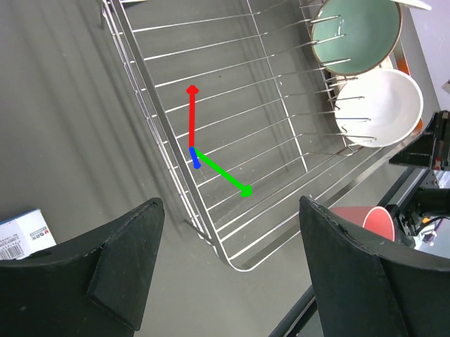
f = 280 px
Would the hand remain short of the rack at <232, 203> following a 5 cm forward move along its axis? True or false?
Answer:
true
